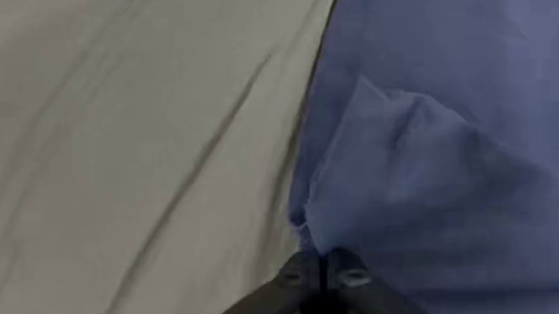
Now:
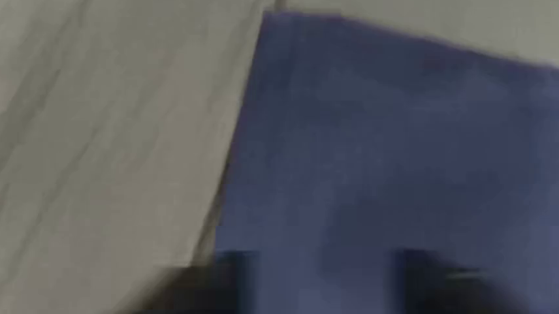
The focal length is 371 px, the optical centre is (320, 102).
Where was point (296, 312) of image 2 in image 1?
[414, 13]
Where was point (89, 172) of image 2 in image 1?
out of view
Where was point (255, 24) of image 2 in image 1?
out of view
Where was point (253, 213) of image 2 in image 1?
out of view
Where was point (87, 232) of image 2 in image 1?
out of view
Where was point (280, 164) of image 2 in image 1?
out of view
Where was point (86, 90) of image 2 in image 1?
out of view
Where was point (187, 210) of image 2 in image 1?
out of view
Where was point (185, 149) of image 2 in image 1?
out of view
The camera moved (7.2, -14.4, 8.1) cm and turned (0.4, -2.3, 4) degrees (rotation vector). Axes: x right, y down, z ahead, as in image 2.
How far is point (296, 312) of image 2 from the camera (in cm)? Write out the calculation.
Same point in image 1: (414, 13)
Lens distortion: too large to triangulate
Depth by eye ≈ 13.7 cm
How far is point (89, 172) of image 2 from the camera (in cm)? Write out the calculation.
Same point in image 1: out of view, so can't triangulate
Depth by eye ≈ 15.6 cm
